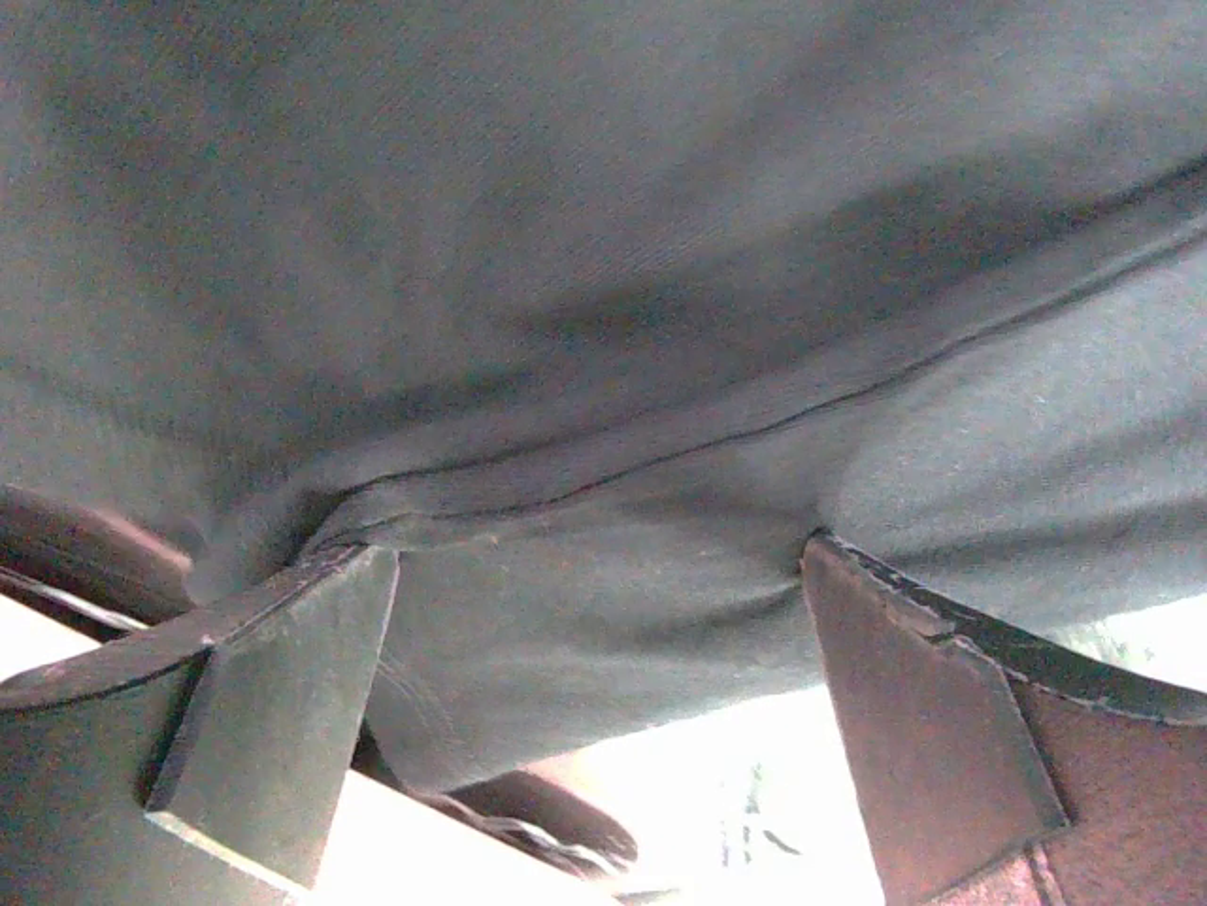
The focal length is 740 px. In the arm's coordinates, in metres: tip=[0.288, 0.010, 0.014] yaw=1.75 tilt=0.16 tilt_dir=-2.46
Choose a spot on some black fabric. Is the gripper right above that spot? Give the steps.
Black fabric: at (572, 302)
Spot straight below the gripper: (597, 550)
Offset right in the picture ≈ -0.005 m
Offset up in the picture ≈ 0.051 m
Picture right, in the arm's axes = (cos(yaw), sin(yaw)) = (cos(1.75), sin(1.75)) = (-0.178, 0.984)
Picture up, in the arm's axes = (-sin(yaw), cos(yaw)) = (-0.984, -0.178)
Move = offset right * picture right + offset up * picture up = -0.005 * (-0.178, 0.984) + 0.051 * (-0.984, -0.178) = (-0.049, -0.014) m
Target = tip + move = (0.288, 0.010) + (-0.049, -0.014) = (0.239, -0.004) m
Length of the move = sqrt((-0.049)^2 + (-0.014)^2) = 0.051 m
Lined up (within 0.02 m)? 0.051 >= 0.02, so no
